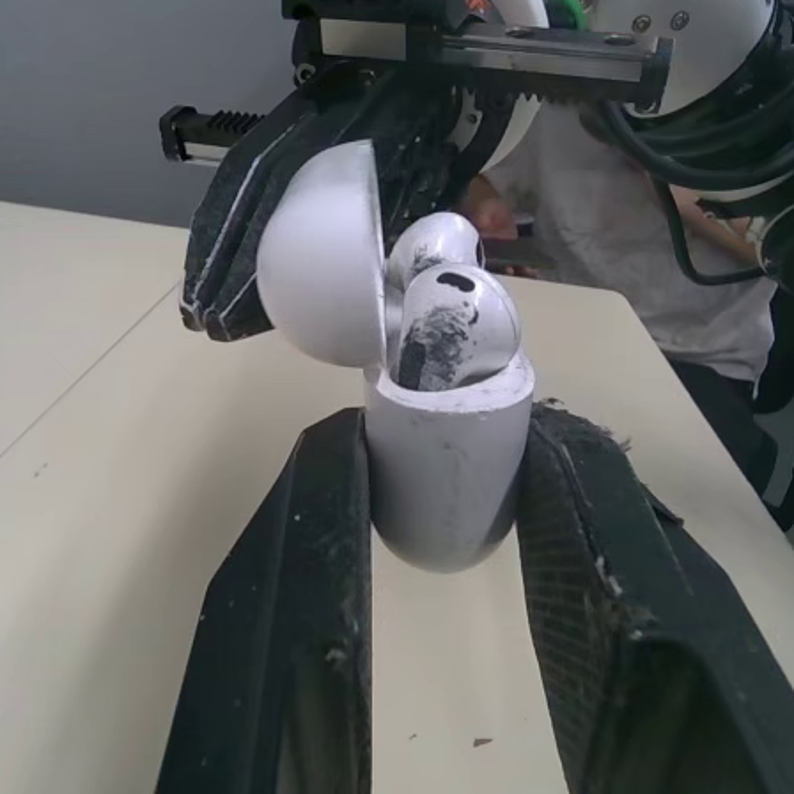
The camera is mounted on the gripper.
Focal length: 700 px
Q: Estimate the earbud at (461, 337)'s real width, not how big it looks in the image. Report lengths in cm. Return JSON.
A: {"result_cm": 1.3}
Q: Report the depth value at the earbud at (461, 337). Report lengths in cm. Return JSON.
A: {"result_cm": 7.7}
